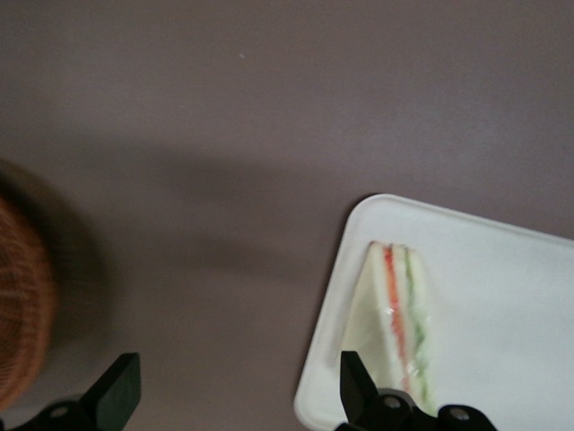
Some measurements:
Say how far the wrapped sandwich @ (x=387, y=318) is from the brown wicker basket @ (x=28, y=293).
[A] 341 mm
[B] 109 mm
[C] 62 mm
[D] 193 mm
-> A
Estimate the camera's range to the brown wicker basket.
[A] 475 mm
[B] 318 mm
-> B
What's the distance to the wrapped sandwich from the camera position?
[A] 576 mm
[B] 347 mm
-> B
